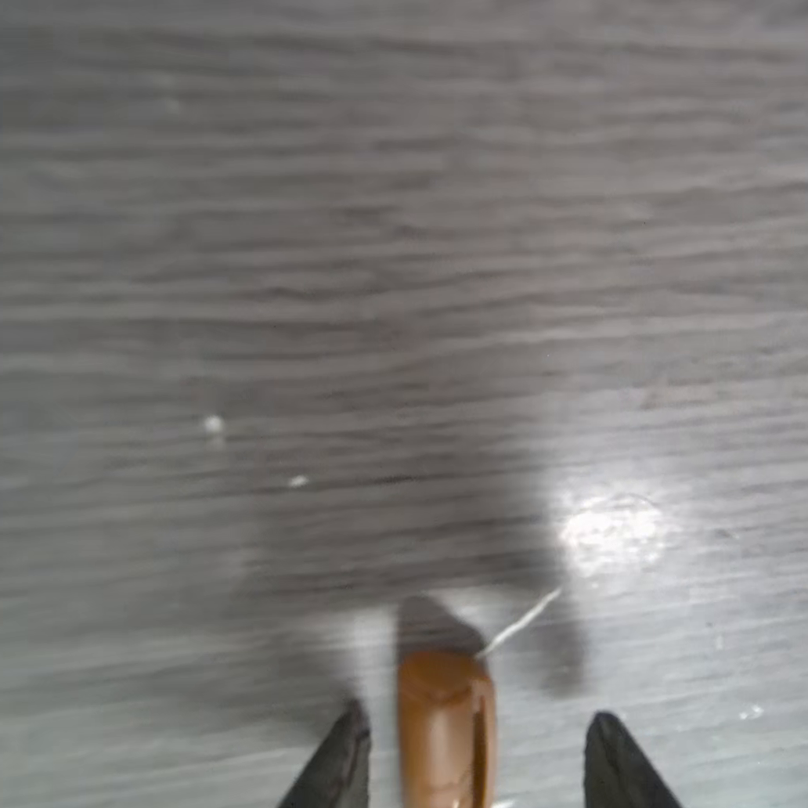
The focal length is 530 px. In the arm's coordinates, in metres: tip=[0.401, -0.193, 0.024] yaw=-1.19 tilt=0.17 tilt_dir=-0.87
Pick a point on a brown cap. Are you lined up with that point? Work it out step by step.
Brown cap: pixel (439, 781)
Spot straight below the gripper: (467, 748)
Error right in the image ~ -0.006 m
Error up in the image ~ 0.002 m
Image right, in the arm's axes = (cos(yaw), sin(yaw)) = (cos(-1.19), sin(-1.19)) = (0.372, -0.928)
Image up, in the arm's axes = (-sin(yaw), cos(yaw)) = (0.928, 0.372)
Move = error right * image right + error up * image up = -0.006 * (0.372, -0.928) + 0.002 * (0.928, 0.372) = (0.000, 0.006) m
Target = tip + move = (0.401, -0.193) + (0.000, 0.006) = (0.401, -0.187) m
Length of the move = sqrt(0.000**2 + 0.006**2) = 0.006 m
Lined up (within 0.02 m)? 0.006 < 0.02, so yes
